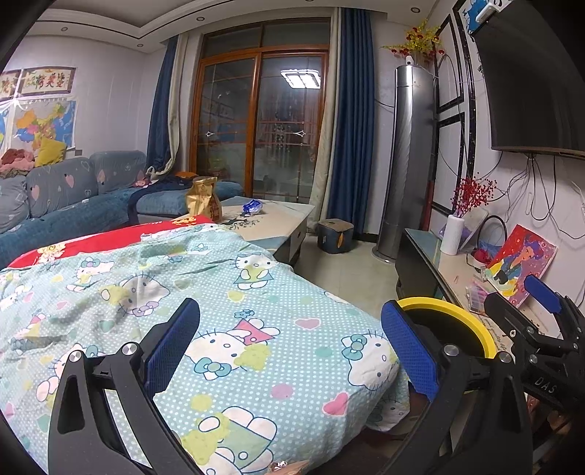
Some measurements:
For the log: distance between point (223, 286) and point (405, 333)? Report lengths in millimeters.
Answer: The segment joining point (223, 286) and point (405, 333) has a length of 334 mm.
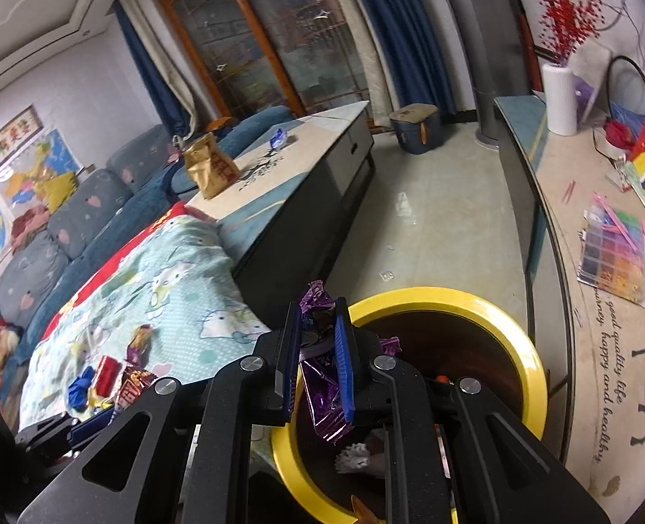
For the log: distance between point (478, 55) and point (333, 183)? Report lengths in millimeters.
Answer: The segment joining point (478, 55) and point (333, 183) has a length of 1090 mm.
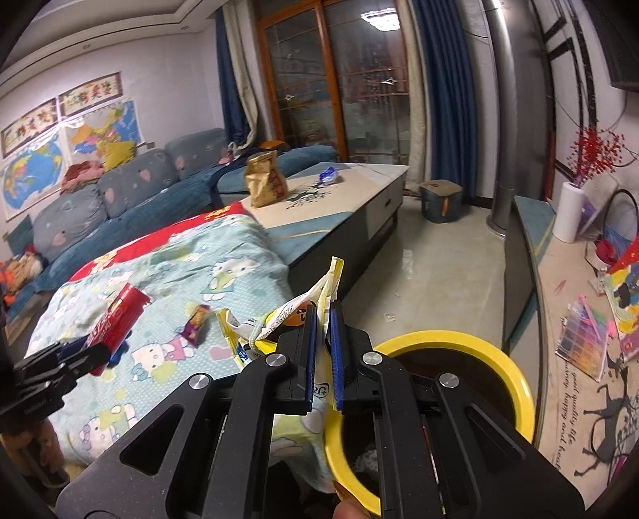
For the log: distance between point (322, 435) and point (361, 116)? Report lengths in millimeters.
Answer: The segment joining point (322, 435) and point (361, 116) has a length of 2536 mm.
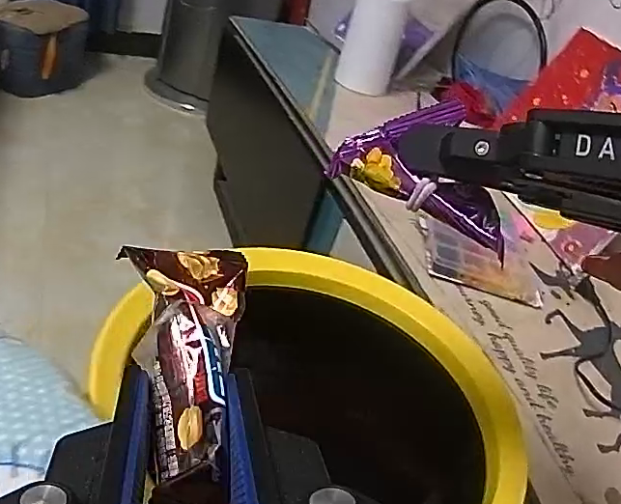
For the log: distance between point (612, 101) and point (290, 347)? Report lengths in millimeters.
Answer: The segment joining point (612, 101) and point (290, 347) has a length of 627 mm.
